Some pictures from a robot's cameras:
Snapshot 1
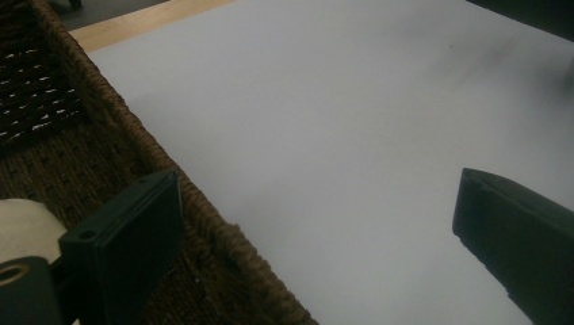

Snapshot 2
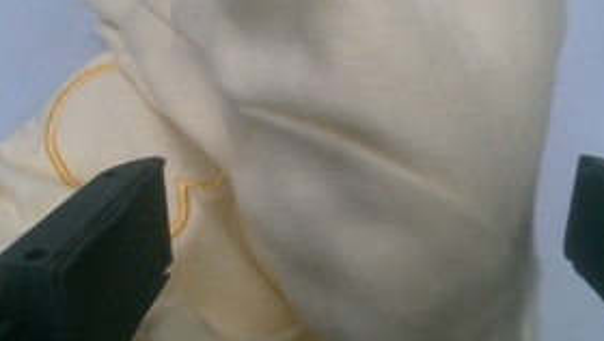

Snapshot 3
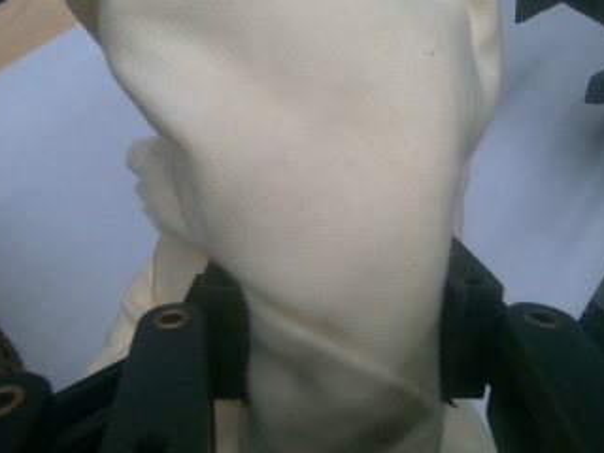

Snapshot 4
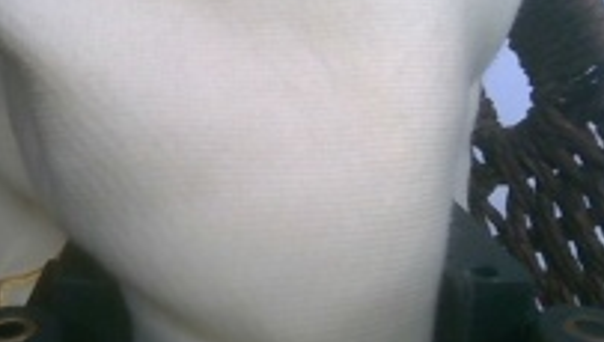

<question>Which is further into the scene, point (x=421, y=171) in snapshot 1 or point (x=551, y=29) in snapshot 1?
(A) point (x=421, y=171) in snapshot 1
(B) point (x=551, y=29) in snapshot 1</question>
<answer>B</answer>
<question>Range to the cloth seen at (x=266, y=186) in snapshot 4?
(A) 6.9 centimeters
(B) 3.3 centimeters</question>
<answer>A</answer>
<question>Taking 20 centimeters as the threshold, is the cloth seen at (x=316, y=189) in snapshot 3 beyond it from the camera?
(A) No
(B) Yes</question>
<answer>A</answer>
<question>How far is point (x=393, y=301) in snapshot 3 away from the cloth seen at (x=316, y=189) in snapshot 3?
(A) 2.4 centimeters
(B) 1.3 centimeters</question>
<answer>A</answer>
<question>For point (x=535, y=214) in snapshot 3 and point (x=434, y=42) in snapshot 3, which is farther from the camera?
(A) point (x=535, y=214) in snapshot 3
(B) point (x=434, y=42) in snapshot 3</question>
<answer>A</answer>
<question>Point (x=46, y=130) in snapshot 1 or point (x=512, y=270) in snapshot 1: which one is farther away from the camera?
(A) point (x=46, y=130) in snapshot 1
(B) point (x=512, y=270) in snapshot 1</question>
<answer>A</answer>
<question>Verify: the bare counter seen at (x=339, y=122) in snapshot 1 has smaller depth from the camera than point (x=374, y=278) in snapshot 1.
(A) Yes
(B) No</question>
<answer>B</answer>
